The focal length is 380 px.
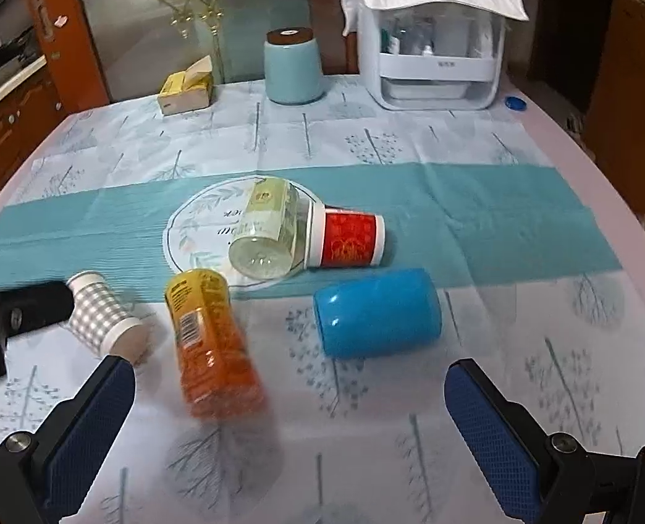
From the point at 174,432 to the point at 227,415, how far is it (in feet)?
0.183

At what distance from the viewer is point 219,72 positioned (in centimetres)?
82.3

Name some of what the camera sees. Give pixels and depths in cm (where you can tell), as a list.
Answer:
- clear green cup [270, 228]
- grey checked paper cup [104, 312]: 31.6 cm
- blue cup [377, 312]: 31.8 cm
- orange cup [215, 343]: 29.4 cm

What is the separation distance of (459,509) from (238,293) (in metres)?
0.308

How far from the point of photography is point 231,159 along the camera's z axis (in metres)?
0.582

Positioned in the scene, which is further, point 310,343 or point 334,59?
point 334,59

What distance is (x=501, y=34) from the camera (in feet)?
1.863

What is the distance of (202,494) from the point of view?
0.863ft

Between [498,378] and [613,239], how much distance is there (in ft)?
1.070

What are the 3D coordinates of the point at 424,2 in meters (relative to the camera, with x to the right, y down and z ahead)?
(0.173, -0.410, 0.488)

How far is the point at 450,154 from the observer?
1.896 ft

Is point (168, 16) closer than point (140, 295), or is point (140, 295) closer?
point (140, 295)

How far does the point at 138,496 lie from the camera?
0.255 m

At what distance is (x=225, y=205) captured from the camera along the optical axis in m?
0.504

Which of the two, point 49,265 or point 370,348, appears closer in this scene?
point 370,348

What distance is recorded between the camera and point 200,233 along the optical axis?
0.467 metres

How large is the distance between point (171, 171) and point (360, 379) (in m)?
0.443

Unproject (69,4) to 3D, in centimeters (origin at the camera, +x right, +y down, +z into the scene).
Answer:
(-58.6, -62.0, 59.5)
